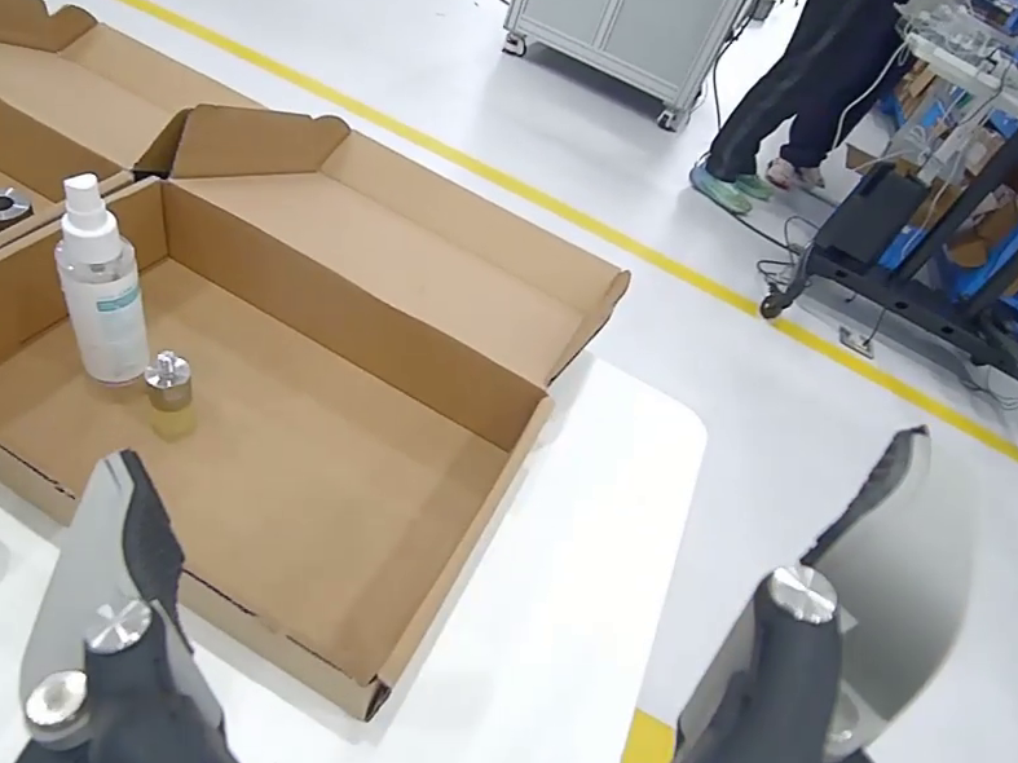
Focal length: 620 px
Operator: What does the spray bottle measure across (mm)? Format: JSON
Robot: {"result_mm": 41}
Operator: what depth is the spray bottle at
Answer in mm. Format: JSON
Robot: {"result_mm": 338}
